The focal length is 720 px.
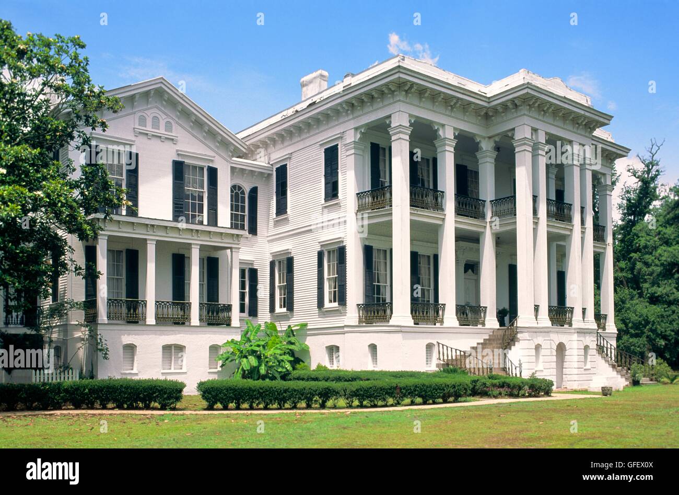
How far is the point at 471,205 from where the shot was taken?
31.6m

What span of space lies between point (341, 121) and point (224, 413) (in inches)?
618

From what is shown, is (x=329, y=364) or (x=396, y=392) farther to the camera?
(x=329, y=364)

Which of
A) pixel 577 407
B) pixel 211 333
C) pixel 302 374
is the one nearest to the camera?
pixel 577 407

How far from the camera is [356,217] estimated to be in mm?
29516

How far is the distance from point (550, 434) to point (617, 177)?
44.4 m

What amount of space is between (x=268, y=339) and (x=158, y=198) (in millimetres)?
7101

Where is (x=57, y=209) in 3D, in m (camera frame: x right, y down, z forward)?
(-7.86, -1.06, 20.06)

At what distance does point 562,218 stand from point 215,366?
55.6 feet

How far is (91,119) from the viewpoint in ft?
73.3

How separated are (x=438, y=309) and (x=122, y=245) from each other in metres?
12.8

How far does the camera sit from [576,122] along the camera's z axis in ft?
109

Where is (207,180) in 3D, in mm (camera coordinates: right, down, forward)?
(-5574, -2814, 30281)

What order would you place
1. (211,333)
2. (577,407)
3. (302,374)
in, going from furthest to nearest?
(211,333), (302,374), (577,407)

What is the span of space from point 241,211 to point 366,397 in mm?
16104

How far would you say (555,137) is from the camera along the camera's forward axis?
3256cm

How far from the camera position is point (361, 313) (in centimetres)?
2894

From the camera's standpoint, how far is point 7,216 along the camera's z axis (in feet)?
59.1

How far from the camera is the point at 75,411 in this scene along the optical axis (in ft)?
65.2

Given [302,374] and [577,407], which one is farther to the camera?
[302,374]

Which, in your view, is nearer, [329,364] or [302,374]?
[302,374]

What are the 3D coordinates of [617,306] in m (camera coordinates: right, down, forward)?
(17.60, 3.71, 45.59)

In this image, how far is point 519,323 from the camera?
29.4 m
